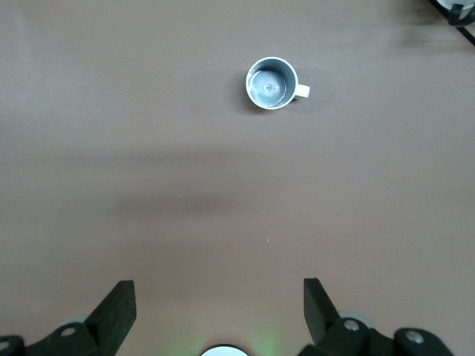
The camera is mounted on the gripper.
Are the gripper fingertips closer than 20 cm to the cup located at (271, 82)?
No.
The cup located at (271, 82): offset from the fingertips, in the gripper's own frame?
Right: 7.4 cm, then up: 19.5 cm, then forward: 39.6 cm.
